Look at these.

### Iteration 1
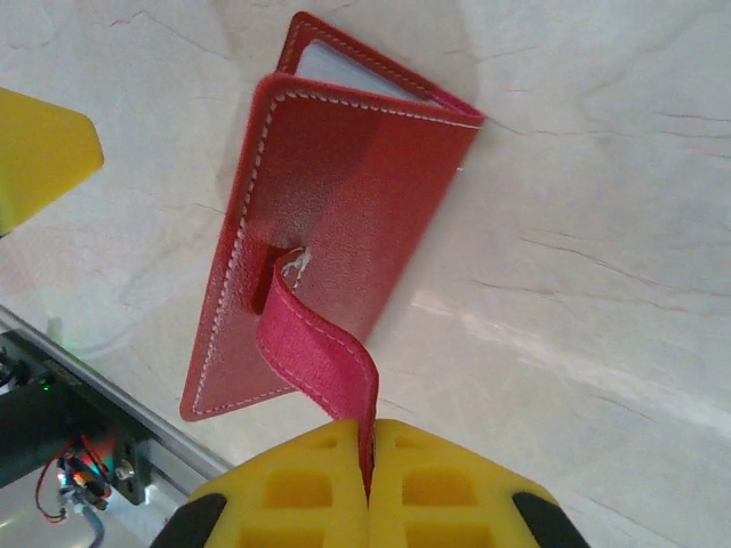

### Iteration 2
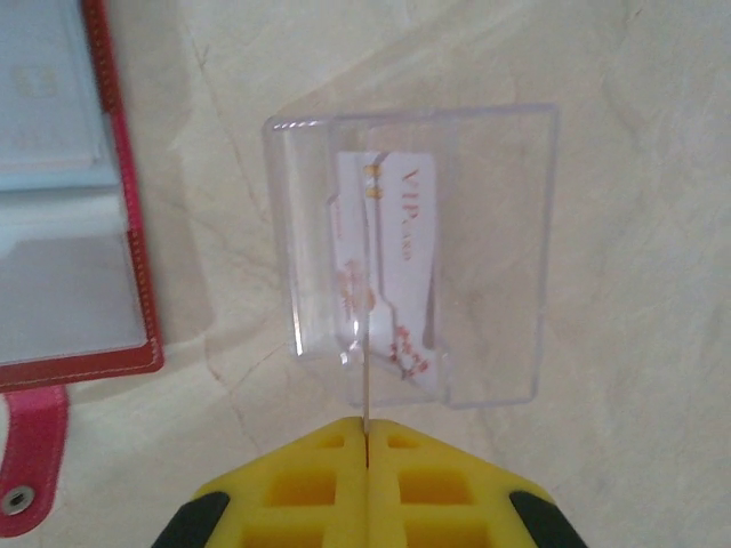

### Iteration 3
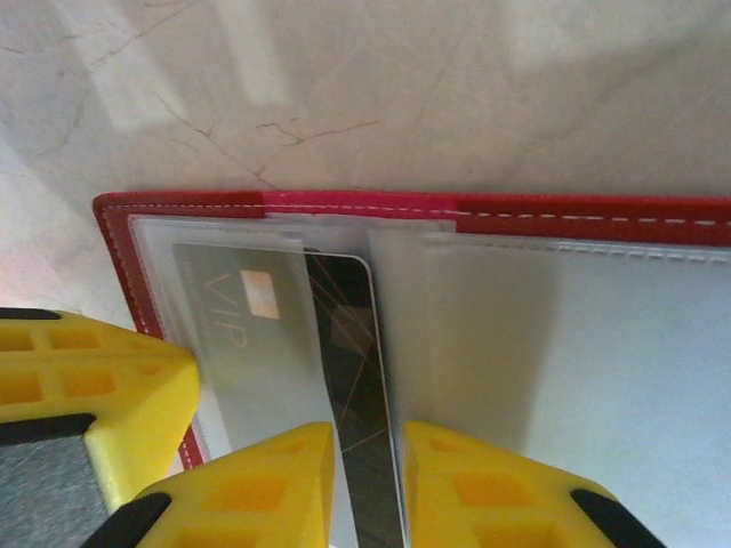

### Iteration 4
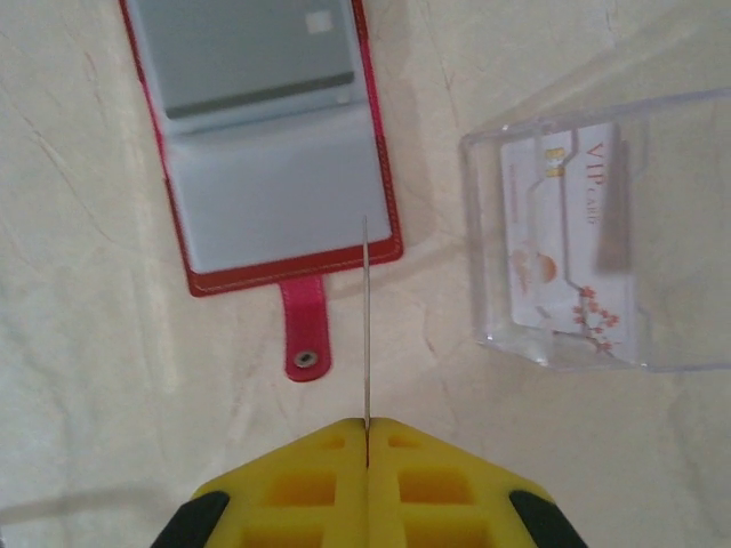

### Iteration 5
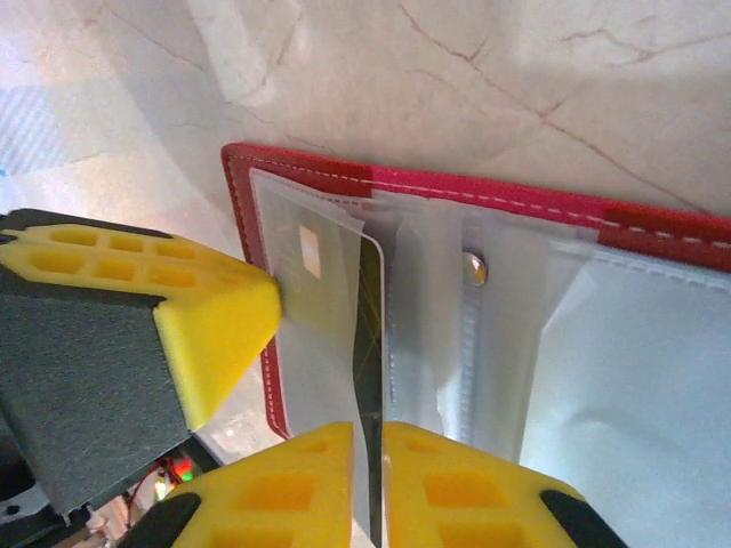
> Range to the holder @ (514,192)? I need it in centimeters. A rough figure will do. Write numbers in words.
seven centimetres
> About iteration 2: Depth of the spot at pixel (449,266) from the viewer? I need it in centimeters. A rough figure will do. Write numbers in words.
twenty-one centimetres
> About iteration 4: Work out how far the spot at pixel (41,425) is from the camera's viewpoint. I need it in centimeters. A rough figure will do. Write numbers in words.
twenty-three centimetres
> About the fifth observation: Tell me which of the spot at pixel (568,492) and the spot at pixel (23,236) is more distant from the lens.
the spot at pixel (23,236)
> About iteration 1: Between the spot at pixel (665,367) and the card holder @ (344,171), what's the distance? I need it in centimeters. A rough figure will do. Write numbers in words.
eleven centimetres
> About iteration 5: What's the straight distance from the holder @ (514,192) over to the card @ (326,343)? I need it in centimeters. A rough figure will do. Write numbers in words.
seven centimetres
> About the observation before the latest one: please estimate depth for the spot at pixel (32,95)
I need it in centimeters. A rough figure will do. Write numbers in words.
twenty centimetres
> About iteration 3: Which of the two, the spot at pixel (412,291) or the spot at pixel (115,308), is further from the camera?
the spot at pixel (115,308)
